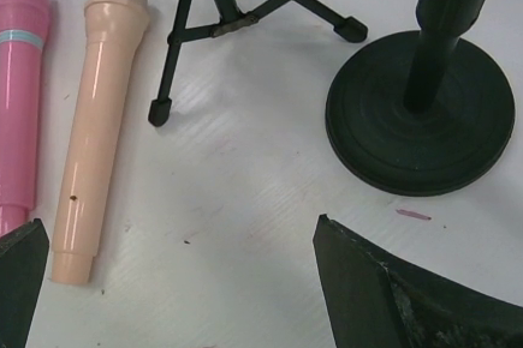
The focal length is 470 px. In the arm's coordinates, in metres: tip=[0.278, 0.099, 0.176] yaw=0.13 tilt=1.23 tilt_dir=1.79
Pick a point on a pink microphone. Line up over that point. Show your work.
Pink microphone: pixel (21, 4)
Spot straight below the gripper: (257, 283)
Offset right in the picture ≈ -0.171 m
Offset up in the picture ≈ 0.221 m
Picture right, in the arm's axes = (cos(yaw), sin(yaw)) = (cos(0.13), sin(0.13)) = (0.992, 0.130)
Picture up, in the arm's axes = (-sin(yaw), cos(yaw)) = (-0.130, 0.992)
Move = offset right · picture right + offset up · picture up = -0.171 · (0.992, 0.130) + 0.221 · (-0.130, 0.992) = (-0.198, 0.197) m
Target = tip + move = (0.278, 0.099) + (-0.198, 0.197) = (0.080, 0.296) m
Distance to move = √((-0.198)² + 0.197²) = 0.279 m
Lined up to begin with (within 0.02 m)? 0.279 ≥ 0.02, so no
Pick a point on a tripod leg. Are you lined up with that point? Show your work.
Tripod leg: pixel (162, 103)
Spot straight below the gripper: (257, 283)
Offset right in the picture ≈ -0.057 m
Offset up in the picture ≈ 0.125 m
Picture right, in the arm's axes = (cos(yaw), sin(yaw)) = (cos(0.13), sin(0.13)) = (0.992, 0.130)
Picture up, in the arm's axes = (-sin(yaw), cos(yaw)) = (-0.130, 0.992)
Move = offset right · picture right + offset up · picture up = -0.057 · (0.992, 0.130) + 0.125 · (-0.130, 0.992) = (-0.073, 0.117) m
Target = tip + move = (0.278, 0.099) + (-0.073, 0.117) = (0.205, 0.216) m
Distance to move = √((-0.073)² + 0.117²) = 0.138 m
Lined up (within 0.02 m)? 0.138 ≥ 0.02, so no
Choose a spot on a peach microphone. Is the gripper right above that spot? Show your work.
Peach microphone: pixel (117, 5)
Spot straight below the gripper: (257, 283)
Offset right in the picture ≈ -0.084 m
Offset up in the picture ≈ 0.196 m
Picture right, in the arm's axes = (cos(yaw), sin(yaw)) = (cos(0.13), sin(0.13)) = (0.992, 0.130)
Picture up, in the arm's axes = (-sin(yaw), cos(yaw)) = (-0.130, 0.992)
Move = offset right · picture right + offset up · picture up = -0.084 · (0.992, 0.130) + 0.196 · (-0.130, 0.992) = (-0.109, 0.184) m
Target = tip + move = (0.278, 0.099) + (-0.109, 0.184) = (0.169, 0.283) m
Distance to move = √((-0.109)² + 0.184²) = 0.214 m
Lined up (within 0.02 m)? 0.214 ≥ 0.02, so no
